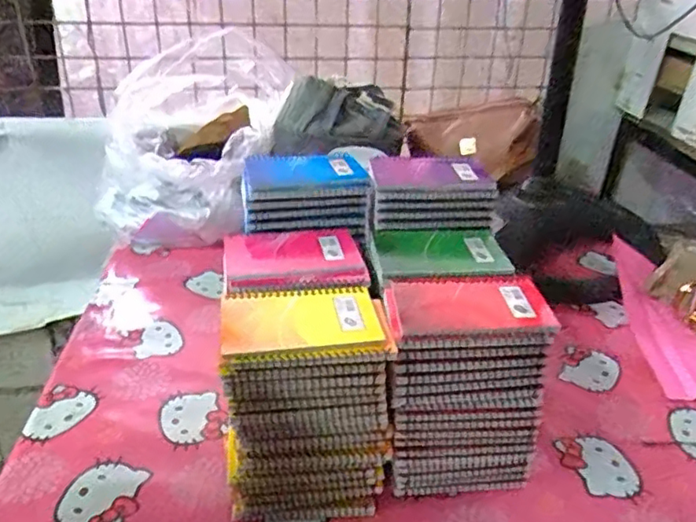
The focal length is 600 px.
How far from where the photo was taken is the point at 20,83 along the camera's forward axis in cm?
102.8

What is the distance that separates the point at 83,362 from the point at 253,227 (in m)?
0.30

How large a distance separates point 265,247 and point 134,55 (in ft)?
1.88

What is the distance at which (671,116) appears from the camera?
3.562ft

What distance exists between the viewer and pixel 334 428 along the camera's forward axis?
1.684ft

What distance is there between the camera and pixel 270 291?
54.1cm

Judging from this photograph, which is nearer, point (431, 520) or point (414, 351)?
point (414, 351)

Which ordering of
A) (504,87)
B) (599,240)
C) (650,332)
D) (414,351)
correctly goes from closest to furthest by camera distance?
(414,351)
(650,332)
(599,240)
(504,87)

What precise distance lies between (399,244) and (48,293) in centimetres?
78.2

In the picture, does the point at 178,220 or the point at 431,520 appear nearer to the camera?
the point at 431,520

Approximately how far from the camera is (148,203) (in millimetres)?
957

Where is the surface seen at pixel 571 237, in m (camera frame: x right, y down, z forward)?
(0.374, -0.040, 1.015)

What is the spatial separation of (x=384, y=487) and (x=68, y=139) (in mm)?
869

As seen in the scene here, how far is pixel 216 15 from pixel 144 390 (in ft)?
2.17

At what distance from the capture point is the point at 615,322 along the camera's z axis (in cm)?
86.3

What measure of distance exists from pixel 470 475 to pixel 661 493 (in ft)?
0.64

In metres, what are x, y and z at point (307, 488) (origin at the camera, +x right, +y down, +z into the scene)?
(-0.037, 0.208, 0.548)

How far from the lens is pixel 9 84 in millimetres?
1025

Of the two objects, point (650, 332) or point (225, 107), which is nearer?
point (650, 332)

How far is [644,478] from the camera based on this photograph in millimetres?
615

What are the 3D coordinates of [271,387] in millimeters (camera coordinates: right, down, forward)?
(-61, 101, 480)

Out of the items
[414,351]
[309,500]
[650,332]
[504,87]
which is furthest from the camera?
[504,87]

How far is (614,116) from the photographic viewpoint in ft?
3.94
